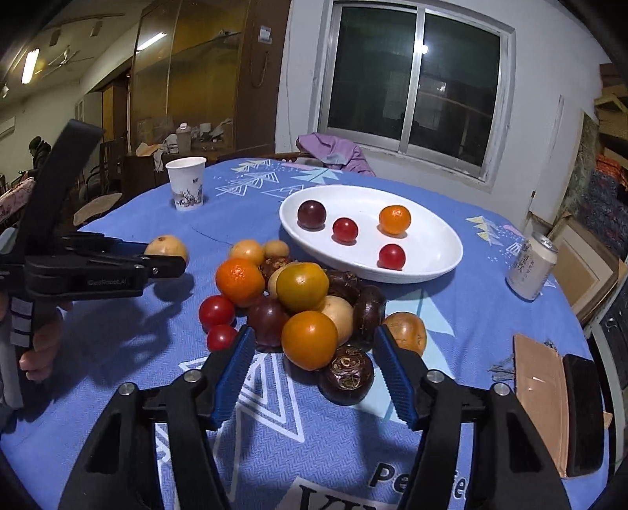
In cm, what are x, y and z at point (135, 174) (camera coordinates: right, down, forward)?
(-124.4, -64.5, 123.8)

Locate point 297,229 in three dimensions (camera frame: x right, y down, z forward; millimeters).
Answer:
(-24, -50, 313)

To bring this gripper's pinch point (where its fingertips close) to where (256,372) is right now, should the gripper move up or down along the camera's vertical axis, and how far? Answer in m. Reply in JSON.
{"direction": "down", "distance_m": 0.041}

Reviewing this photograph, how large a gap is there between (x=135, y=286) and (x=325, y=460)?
159 mm

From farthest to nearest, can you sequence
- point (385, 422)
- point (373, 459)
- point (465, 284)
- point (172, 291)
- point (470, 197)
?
point (470, 197)
point (465, 284)
point (172, 291)
point (385, 422)
point (373, 459)

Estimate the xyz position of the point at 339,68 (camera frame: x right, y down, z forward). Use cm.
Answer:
(15.3, -128.0, 115.8)

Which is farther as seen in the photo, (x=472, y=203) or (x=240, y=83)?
(x=472, y=203)

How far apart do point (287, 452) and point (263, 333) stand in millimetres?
86

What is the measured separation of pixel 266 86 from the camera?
109.3 cm

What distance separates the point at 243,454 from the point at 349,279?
159 mm

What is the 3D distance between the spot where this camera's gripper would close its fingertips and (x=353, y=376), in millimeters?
45

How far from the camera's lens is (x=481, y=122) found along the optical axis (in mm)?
992

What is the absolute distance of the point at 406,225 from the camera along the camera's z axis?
1.057ft

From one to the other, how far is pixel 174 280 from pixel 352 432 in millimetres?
224

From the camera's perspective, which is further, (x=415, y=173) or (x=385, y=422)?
(x=415, y=173)

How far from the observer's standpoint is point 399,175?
1285mm

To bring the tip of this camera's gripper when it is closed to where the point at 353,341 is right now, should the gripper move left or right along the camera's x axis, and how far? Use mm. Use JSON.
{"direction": "right", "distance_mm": 30}

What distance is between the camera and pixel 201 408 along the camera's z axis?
0.202ft

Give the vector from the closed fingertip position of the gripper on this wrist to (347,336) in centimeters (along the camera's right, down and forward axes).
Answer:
(2.4, 1.7, 5.2)

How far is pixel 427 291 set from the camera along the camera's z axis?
25.7cm

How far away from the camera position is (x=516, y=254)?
363 millimetres

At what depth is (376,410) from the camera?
0.476ft

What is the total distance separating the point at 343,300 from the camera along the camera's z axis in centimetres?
19.3

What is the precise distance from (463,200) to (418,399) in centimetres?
146.0

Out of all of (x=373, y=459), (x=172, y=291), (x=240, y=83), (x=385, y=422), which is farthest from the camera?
(x=240, y=83)

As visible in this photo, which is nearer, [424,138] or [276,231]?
[276,231]

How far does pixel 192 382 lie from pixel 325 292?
0.114 m
